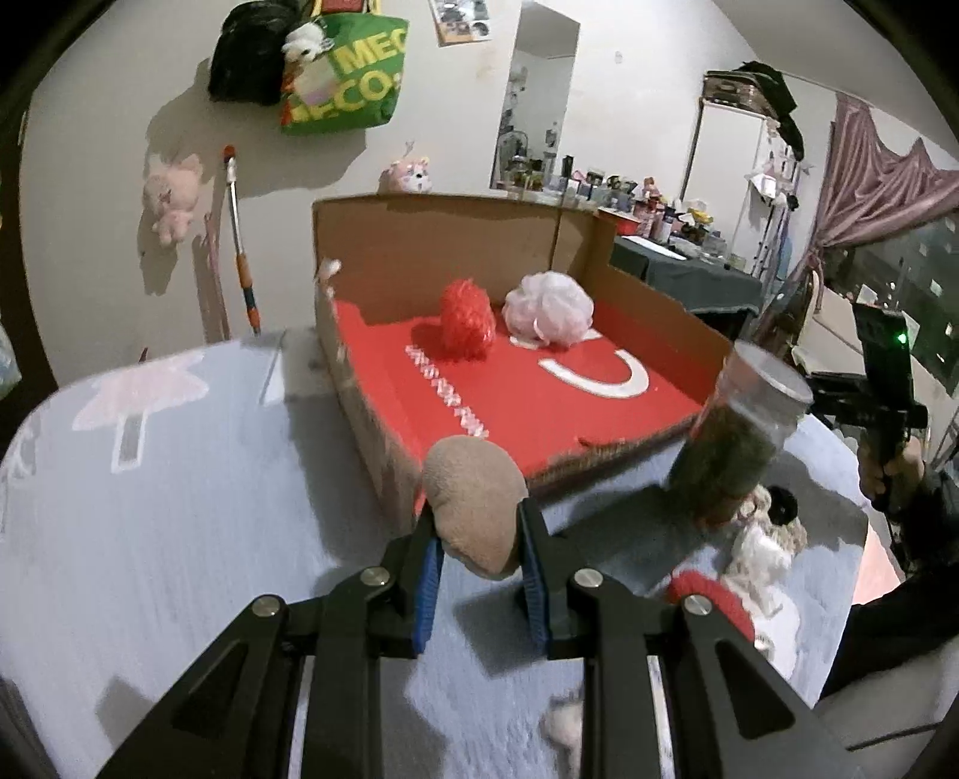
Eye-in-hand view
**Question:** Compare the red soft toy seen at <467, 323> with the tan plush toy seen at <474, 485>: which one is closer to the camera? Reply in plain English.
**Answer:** It's the tan plush toy.

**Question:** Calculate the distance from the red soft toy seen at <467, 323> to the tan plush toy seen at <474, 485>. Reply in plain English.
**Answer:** About 0.223 meters apart.

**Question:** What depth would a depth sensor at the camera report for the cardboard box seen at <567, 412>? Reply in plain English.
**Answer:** That's 0.293 meters.

